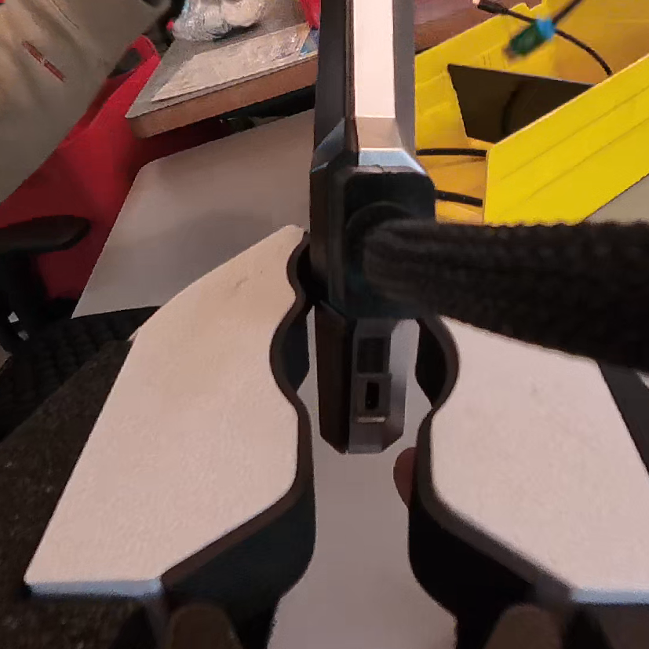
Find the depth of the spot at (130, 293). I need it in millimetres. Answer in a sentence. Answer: The spot at (130, 293) appears at a camera distance of 598 mm.
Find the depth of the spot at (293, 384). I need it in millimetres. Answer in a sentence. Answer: The spot at (293, 384) appears at a camera distance of 107 mm.
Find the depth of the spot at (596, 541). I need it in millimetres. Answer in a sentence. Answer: The spot at (596, 541) appears at a camera distance of 67 mm.
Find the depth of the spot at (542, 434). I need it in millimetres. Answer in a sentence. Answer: The spot at (542, 434) appears at a camera distance of 80 mm.
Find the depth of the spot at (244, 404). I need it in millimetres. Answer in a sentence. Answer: The spot at (244, 404) appears at a camera distance of 85 mm.
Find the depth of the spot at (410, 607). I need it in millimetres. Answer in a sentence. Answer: The spot at (410, 607) appears at a camera distance of 284 mm.
